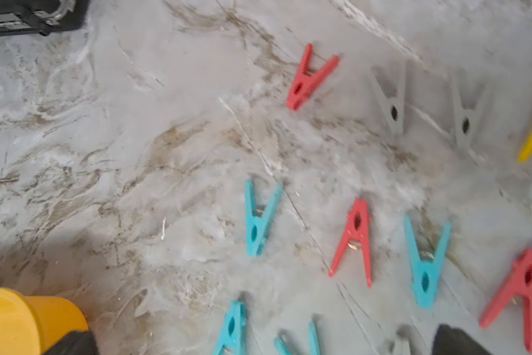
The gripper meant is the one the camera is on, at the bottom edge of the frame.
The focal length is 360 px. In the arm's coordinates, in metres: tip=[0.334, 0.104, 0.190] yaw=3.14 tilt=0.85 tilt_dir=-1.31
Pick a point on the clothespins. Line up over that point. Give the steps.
Clothespins: pixel (351, 234)
Where the gripper would land: (338, 308)
Offset right in the image ≈ 0.013 m
Offset up in the image ≈ 0.046 m
Image right, in the arm's axes = (cos(yaw), sin(yaw)) = (cos(3.14), sin(3.14)) = (-1.000, 0.002)
Image up, in the arm's axes = (-sin(yaw), cos(yaw)) = (-0.002, -1.000)
Move = offset right · image right + offset up · image up = 0.013 · (-1.000, 0.002) + 0.046 · (-0.002, -1.000) = (-0.013, -0.046) m
New position = tip + move = (0.334, 0.104) + (-0.013, -0.046) = (0.321, 0.058) m
Distance to move = √((-0.013)² + (-0.046)²) = 0.048 m
Lined up before the move (within 0.02 m)? 0.048 ≥ 0.02, so no
